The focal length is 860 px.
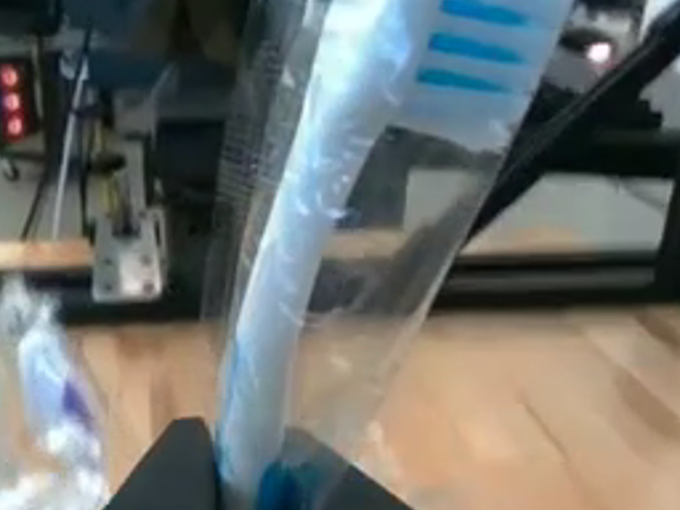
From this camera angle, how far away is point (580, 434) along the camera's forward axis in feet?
1.76

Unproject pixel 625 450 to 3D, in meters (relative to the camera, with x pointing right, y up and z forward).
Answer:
(0.157, -0.112, 0.523)

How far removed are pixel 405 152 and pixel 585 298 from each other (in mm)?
637

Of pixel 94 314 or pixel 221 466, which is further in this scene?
pixel 94 314

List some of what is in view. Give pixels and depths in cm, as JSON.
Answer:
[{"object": "wrapped toothbrush", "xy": [367, 251], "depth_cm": 8.8}]

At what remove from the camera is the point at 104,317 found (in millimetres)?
617

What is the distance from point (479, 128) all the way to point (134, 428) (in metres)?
0.45

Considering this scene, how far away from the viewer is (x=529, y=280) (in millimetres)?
696

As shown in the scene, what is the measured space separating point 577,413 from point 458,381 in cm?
7.3

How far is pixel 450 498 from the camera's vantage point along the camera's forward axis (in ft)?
1.53

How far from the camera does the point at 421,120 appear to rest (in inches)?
3.36

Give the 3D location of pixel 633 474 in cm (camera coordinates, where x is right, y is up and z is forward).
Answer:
(15.5, -12.0, 50.1)

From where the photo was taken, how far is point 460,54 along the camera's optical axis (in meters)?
0.08

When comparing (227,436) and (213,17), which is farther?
(213,17)

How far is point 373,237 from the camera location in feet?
0.29

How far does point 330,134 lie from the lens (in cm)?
8.5

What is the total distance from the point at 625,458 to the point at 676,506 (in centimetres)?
4.3

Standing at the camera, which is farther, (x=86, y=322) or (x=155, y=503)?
(x=86, y=322)
